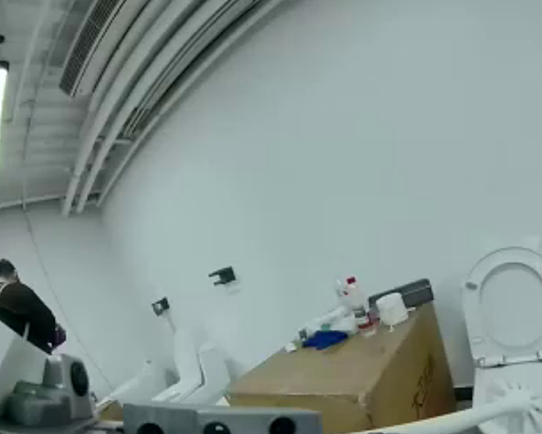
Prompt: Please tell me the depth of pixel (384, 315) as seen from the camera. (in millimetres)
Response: 865

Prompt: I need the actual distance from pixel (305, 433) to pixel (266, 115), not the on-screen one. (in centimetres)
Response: 176.8

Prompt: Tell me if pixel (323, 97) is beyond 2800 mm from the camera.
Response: no

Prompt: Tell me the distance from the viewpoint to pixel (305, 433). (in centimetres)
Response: 9.9

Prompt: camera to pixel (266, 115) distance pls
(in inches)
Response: 67.8

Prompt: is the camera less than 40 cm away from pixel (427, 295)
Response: no

